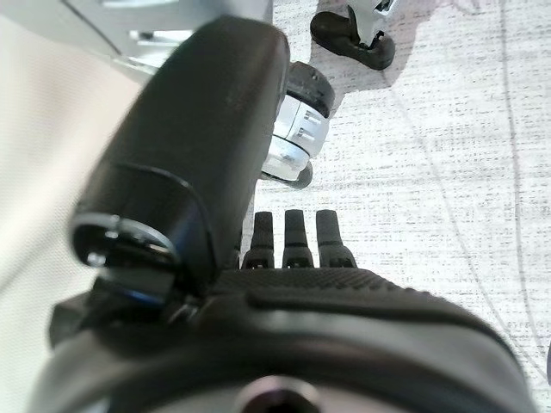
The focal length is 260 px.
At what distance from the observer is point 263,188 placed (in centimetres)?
62.0

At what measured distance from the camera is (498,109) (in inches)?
20.35

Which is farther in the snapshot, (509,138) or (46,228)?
(509,138)

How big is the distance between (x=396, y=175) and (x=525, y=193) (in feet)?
0.77

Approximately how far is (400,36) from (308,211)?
420mm

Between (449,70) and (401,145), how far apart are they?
0.582ft

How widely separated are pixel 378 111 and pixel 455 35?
20.8 cm

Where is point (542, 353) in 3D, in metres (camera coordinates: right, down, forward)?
(0.553, 0.286, 0.487)

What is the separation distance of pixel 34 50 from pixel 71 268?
0.25m

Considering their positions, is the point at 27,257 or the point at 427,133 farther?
the point at 427,133

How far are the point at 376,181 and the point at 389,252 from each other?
0.507 ft

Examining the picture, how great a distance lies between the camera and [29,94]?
27.9 centimetres

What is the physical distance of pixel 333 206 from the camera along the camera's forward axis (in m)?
0.59

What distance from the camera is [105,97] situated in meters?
0.33

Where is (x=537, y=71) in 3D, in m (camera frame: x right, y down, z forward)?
(0.554, -0.261, 0.501)

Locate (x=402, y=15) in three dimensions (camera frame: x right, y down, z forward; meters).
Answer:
(0.314, -0.404, 0.559)

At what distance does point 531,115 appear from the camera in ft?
1.65

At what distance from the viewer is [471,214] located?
0.53 metres

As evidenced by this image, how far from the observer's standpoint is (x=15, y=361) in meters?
0.28

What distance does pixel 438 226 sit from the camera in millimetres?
541

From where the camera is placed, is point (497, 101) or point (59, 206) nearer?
point (59, 206)
